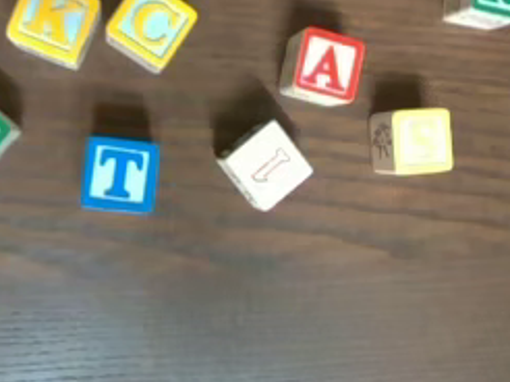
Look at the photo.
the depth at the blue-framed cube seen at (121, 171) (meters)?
Around 0.286 m.
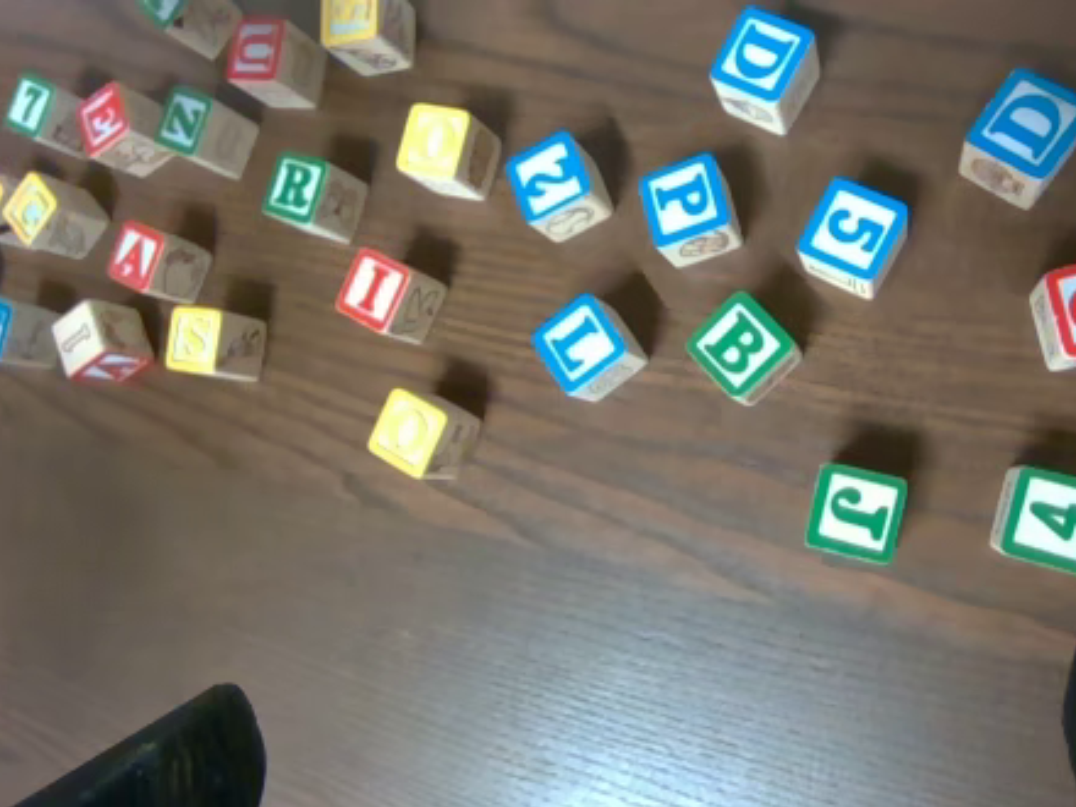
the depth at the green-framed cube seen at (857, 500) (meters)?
Around 0.275 m.
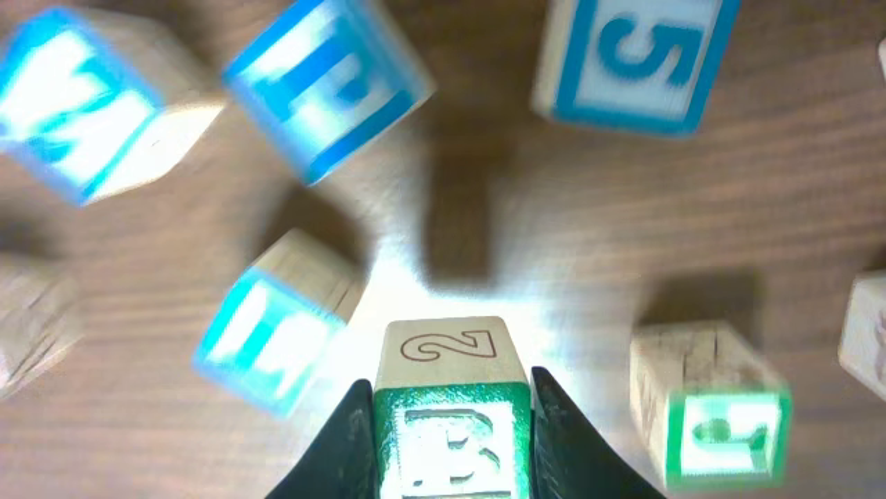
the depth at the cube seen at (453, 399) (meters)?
Around 0.084 m.
